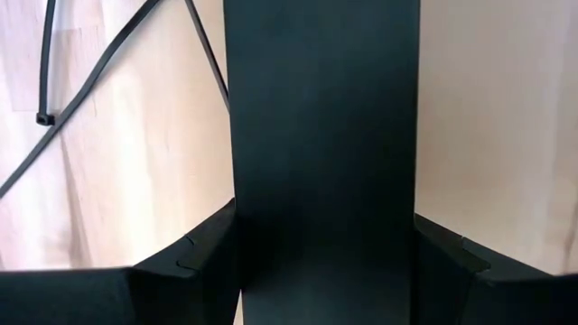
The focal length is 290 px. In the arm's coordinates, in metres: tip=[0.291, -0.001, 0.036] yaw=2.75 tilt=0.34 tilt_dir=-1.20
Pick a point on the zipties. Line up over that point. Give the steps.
Zipties: pixel (45, 73)
Where the gripper would land: (318, 216)
Offset right in the image ~ -0.177 m
Offset up in the image ~ 0.069 m
Image right, in the arm's axes = (cos(yaw), sin(yaw)) = (cos(2.75), sin(2.75)) = (-0.924, 0.382)
Image up, in the arm's axes = (-sin(yaw), cos(yaw)) = (-0.382, -0.924)
Move = offset right * image right + offset up * image up = -0.177 * (-0.924, 0.382) + 0.069 * (-0.382, -0.924) = (0.137, -0.131) m
Target = tip + move = (0.291, -0.001) + (0.137, -0.131) = (0.428, -0.132) m
Distance to move = sqrt(0.137**2 + (-0.131)**2) = 0.190 m
Lined up before moving (within 0.02 m)? 0.190 >= 0.02, so no
